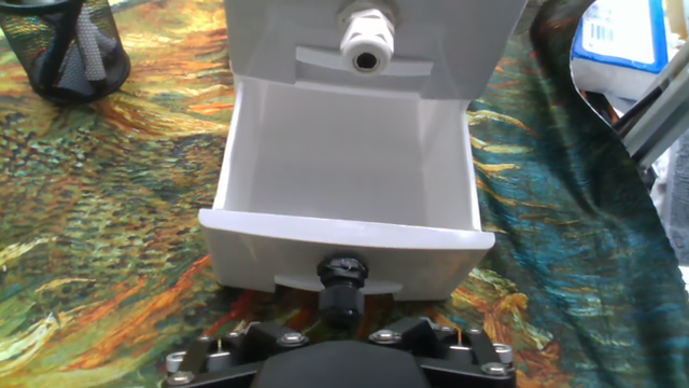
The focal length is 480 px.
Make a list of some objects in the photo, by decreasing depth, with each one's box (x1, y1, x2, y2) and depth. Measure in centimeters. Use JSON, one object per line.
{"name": "blue and white box", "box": [572, 0, 669, 101], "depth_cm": 46.4}
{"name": "black mesh pen holder", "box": [0, 0, 130, 103], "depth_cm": 38.9}

